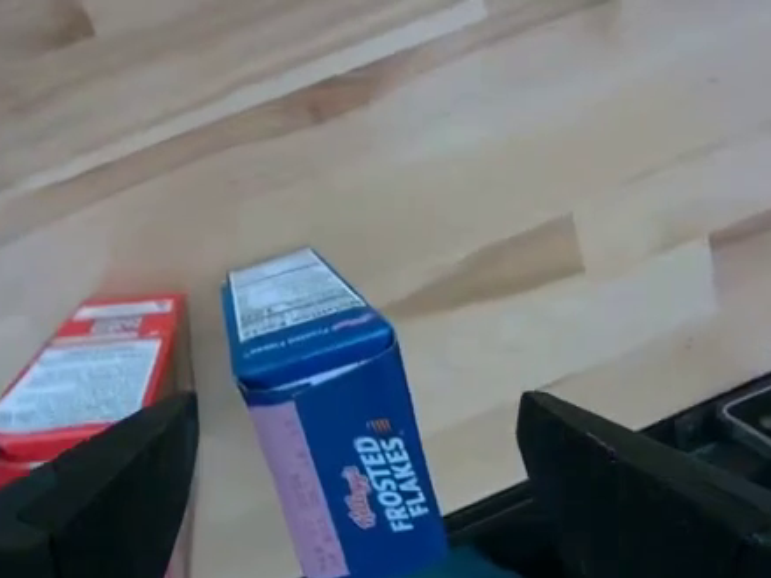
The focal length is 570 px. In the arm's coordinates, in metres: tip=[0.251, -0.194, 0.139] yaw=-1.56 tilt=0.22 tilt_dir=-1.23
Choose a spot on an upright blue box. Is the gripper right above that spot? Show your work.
Upright blue box: pixel (319, 412)
Spot straight below the gripper: (333, 370)
Error right in the image: about -0.003 m
Error up in the image: about -0.010 m
Image right, in the arm's axes = (cos(yaw), sin(yaw)) = (cos(-1.56), sin(-1.56)) = (0.011, -1.000)
Image up, in the arm's axes = (-sin(yaw), cos(yaw)) = (1.000, 0.011)
Move = error right * image right + error up * image up = -0.003 * (0.011, -1.000) + (-0.010) * (1.000, 0.011) = (-0.010, 0.003) m
Goal = tip + move = (0.251, -0.194) + (-0.010, 0.003) = (0.241, -0.191) m
Distance to move = sqrt((-0.010)^2 + 0.003^2) = 0.010 m
Lined up (within 0.02 m)? 0.010 < 0.02, so yes
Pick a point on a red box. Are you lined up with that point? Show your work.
Red box: pixel (83, 379)
Spot straight below the gripper: (333, 370)
Error right in the image: about -0.064 m
Error up in the image: about -0.011 m
Image right, in the arm's axes = (cos(yaw), sin(yaw)) = (cos(-1.56), sin(-1.56)) = (0.011, -1.000)
Image up, in the arm's axes = (-sin(yaw), cos(yaw)) = (1.000, 0.011)
Move = error right * image right + error up * image up = -0.064 * (0.011, -1.000) + (-0.011) * (1.000, 0.011) = (-0.012, 0.064) m
Goal = tip + move = (0.251, -0.194) + (-0.012, 0.064) = (0.239, -0.130) m
Distance to move = sqrt((-0.012)^2 + 0.064^2) = 0.065 m
Lined up (within 0.02 m)? 0.065 >= 0.02, so no
